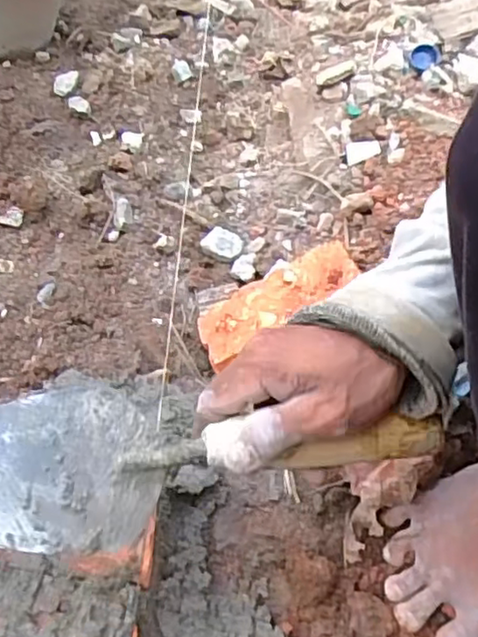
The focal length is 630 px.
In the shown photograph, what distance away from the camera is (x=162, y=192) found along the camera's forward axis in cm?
74.2

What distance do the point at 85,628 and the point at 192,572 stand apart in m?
0.117

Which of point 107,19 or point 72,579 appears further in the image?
point 107,19

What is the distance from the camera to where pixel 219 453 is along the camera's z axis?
1.146 ft

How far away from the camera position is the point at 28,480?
35.1 cm

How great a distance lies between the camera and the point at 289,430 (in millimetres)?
327

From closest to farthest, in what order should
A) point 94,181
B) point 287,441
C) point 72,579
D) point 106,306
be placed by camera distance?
1. point 287,441
2. point 72,579
3. point 106,306
4. point 94,181

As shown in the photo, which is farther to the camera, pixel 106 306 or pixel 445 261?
pixel 106 306

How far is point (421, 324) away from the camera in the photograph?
0.335m

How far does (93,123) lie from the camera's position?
0.812 metres

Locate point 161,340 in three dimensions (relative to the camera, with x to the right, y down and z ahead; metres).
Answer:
(-0.077, 0.021, 0.617)

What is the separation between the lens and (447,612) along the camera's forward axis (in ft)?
1.661

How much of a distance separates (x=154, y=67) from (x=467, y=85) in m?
0.426

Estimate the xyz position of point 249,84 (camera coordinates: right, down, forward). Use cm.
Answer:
(1.4, -34.8, 92.3)

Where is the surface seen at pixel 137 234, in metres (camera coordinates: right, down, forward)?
(-0.114, -0.095, 0.698)

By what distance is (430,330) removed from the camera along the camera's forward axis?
336 millimetres

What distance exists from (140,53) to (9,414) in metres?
0.681

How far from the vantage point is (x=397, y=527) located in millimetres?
526

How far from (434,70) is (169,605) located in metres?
0.620

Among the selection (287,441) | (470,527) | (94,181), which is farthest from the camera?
(94,181)

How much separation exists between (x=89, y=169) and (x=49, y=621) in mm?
512

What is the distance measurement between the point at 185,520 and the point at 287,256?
0.296 m

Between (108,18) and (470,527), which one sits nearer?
(470,527)
